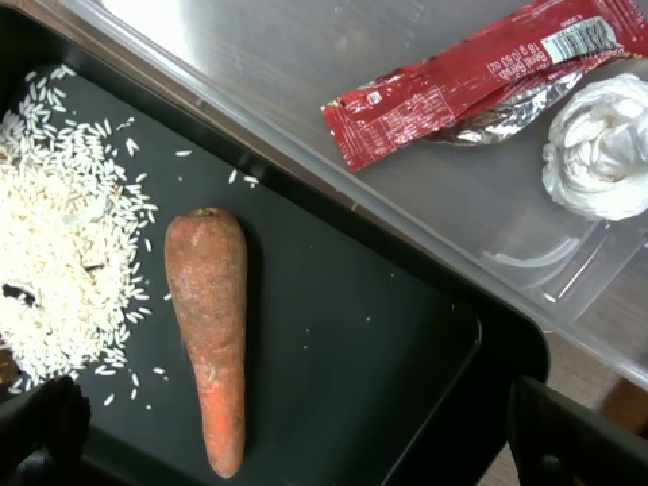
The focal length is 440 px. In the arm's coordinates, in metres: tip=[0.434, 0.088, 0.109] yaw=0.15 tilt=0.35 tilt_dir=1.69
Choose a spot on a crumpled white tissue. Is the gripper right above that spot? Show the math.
Crumpled white tissue: at (616, 128)
Where the gripper would land: (291, 290)
Offset right in the picture ≈ 0.119 m
Offset up in the picture ≈ 0.071 m
Picture right, in the arm's axes = (cos(yaw), sin(yaw)) = (cos(0.15), sin(0.15)) = (0.989, 0.149)
Picture up, in the arm's axes = (-sin(yaw), cos(yaw)) = (-0.149, 0.989)
Move = offset right × picture right + offset up × picture up = 0.119 × (0.989, 0.149) + 0.071 × (-0.149, 0.989) = (0.107, 0.088) m
New position = tip + move = (0.434, 0.088) + (0.107, 0.088) = (0.541, 0.176) m
Distance to move = √(0.107² + 0.088²) = 0.139 m
Lined up (within 0.02 m)? 0.139 ≥ 0.02, so no
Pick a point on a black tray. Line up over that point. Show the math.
Black tray: at (404, 350)
Where the gripper would land: (291, 290)
Offset right in the picture ≈ 0.056 m
Offset up in the picture ≈ -0.030 m
Picture right, in the arm's axes = (cos(yaw), sin(yaw)) = (cos(0.15), sin(0.15)) = (0.989, 0.149)
Picture up, in the arm's axes = (-sin(yaw), cos(yaw)) = (-0.149, 0.989)
Move = offset right × picture right + offset up × picture up = 0.056 × (0.989, 0.149) + (-0.030) × (-0.149, 0.989) = (0.060, -0.021) m
New position = tip + move = (0.434, 0.088) + (0.060, -0.021) = (0.494, 0.067) m
Distance to move = √(0.060² + (-0.021)²) = 0.064 m
Lined up to begin with (within 0.02 m)? 0.064 ≥ 0.02, so no
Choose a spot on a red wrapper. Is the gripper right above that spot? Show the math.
Red wrapper: at (471, 80)
Where the gripper would land: (291, 290)
Offset right in the picture ≈ 0.071 m
Offset up in the picture ≈ 0.091 m
Picture right, in the arm's axes = (cos(yaw), sin(yaw)) = (cos(0.15), sin(0.15)) = (0.989, 0.149)
Picture up, in the arm's axes = (-sin(yaw), cos(yaw)) = (-0.149, 0.989)
Move = offset right × picture right + offset up × picture up = 0.071 × (0.989, 0.149) + 0.091 × (-0.149, 0.989) = (0.057, 0.101) m
New position = tip + move = (0.434, 0.088) + (0.057, 0.101) = (0.491, 0.189) m
Distance to move = √(0.057² + 0.101²) = 0.116 m
Lined up (within 0.02 m)? 0.116 ≥ 0.02, so no
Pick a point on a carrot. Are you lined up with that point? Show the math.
Carrot: at (207, 338)
Where the gripper would land: (291, 290)
Offset right in the picture ≈ -0.035 m
Offset up in the picture ≈ -0.016 m
Picture right, in the arm's axes = (cos(yaw), sin(yaw)) = (cos(0.15), sin(0.15)) = (0.989, 0.149)
Picture up, in the arm's axes = (-sin(yaw), cos(yaw)) = (-0.149, 0.989)
Move = offset right × picture right + offset up × picture up = -0.035 × (0.989, 0.149) + (-0.016) × (-0.149, 0.989) = (-0.032, -0.021) m
New position = tip + move = (0.434, 0.088) + (-0.032, -0.021) = (0.402, 0.067) m
Distance to move = √((-0.032)² + (-0.021)²) = 0.038 m
Lined up (within 0.02 m)? 0.038 ≥ 0.02, so no
